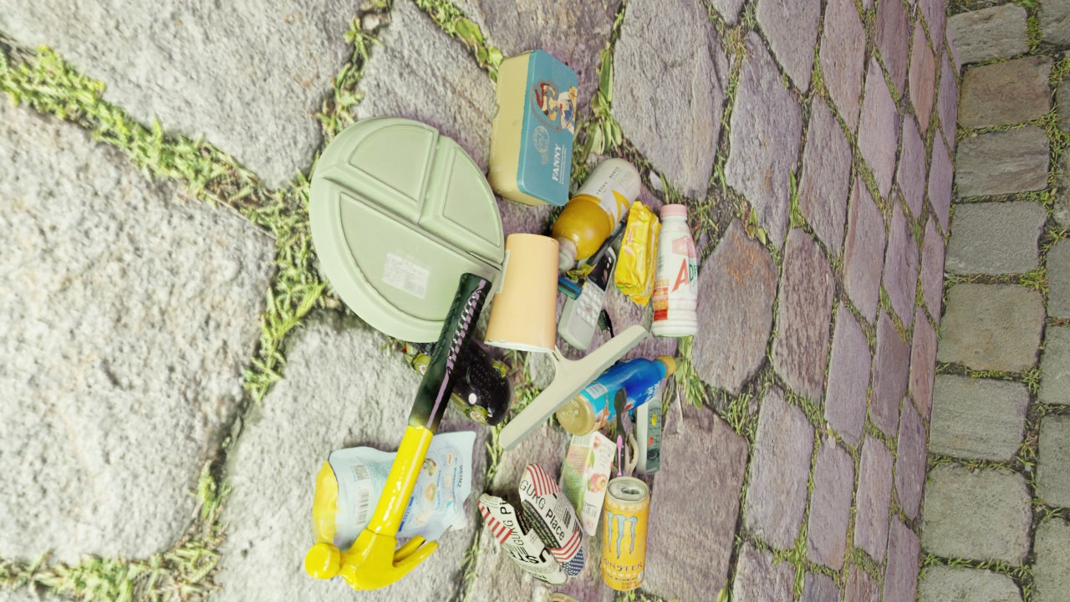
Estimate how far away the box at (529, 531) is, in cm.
88.2
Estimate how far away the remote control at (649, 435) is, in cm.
112.4
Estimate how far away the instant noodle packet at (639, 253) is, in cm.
107.5
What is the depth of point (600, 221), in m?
0.94
